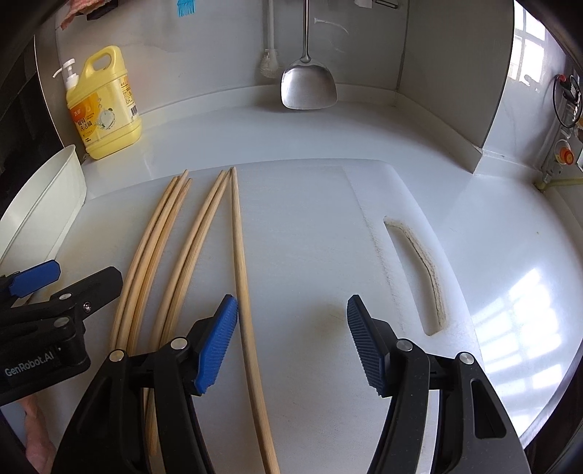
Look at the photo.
Depth check: is the surface at x=294, y=233 in front of the surface at x=320, y=109 from the camera's point of view? Reply YES or NO. YES
I'd like the distance from the camera to the surface at x=403, y=249. [centimeters] Leave out the unit. 15
Estimate the distance from the camera to the surface at x=349, y=256. [centimeters] Leave out the unit. 15
Give the depth of the surface at x=316, y=282 relative to the camera. [centimeters] Leave out the unit. 14
What distance separates the surface at x=433, y=147 from the camera (centimeters)? Leave out the unit. 28
How far are the surface at x=316, y=282 and the surface at x=349, y=256 from each other (centimeters)? Leave out the unit. 3
Length of the straight line joining the surface at x=294, y=233 and the surface at x=320, y=109 (centimeters)? Leave out the unit. 30
How far from the surface at x=433, y=147 is the surface at x=263, y=68 (centimeters)? Leave out the unit. 33
